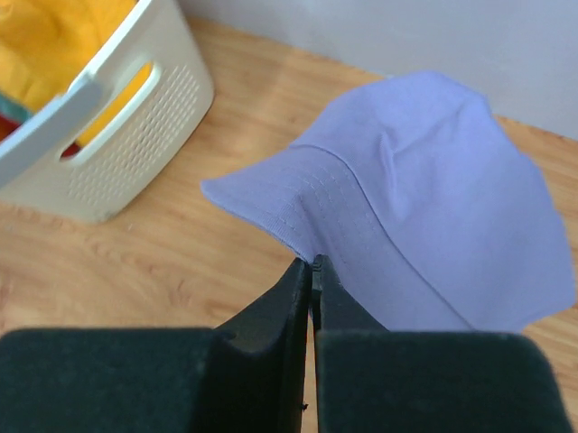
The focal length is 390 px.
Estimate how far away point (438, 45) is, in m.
0.415
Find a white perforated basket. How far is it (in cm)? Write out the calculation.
Position in the image: (81, 187)
Endpoints: (1, 199), (200, 55)
Span in pixels = sqrt((200 - 1)^2 + (199 - 55)^2) = 246 px
Actual span: about 22.4 cm
Depth = focal length * actual span / span in pixels = 390 * 22.4 / 246 = 35.5 cm
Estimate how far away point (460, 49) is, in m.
0.408
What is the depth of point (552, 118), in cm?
45.6
